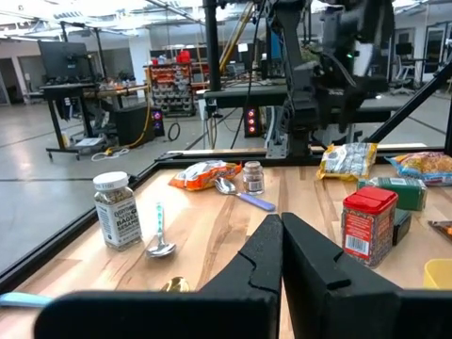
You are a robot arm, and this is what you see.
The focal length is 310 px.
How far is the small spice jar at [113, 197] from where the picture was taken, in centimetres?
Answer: 42.5cm
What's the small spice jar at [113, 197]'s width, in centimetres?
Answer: 5.5cm
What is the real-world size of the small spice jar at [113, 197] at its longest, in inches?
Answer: 4.5in
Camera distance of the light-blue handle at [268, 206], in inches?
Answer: 21.4in
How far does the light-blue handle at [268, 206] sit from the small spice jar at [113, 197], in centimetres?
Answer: 25.5cm
